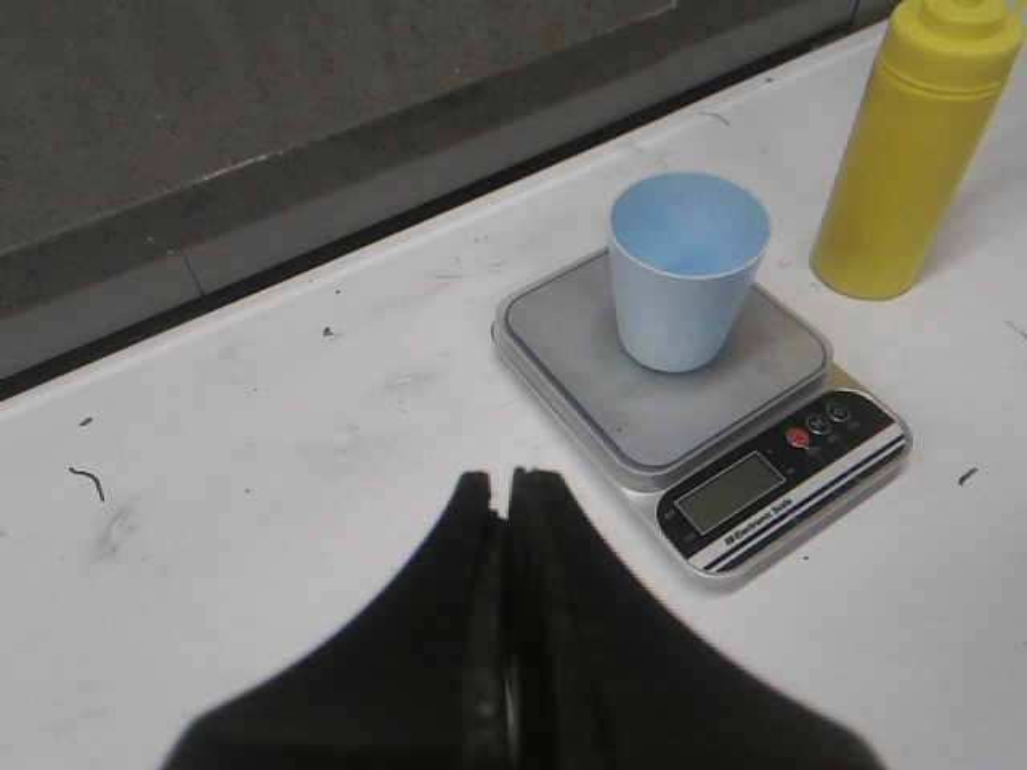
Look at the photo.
Set the gripper width for the cup: how wide is it (cm)? Answer in JSON.
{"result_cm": 6.5}
The cup, length end to end (cm)? Answer in JSON.
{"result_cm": 10.0}
depth from camera for the bottle
In cm, please. Answer in JSON.
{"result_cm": 37.7}
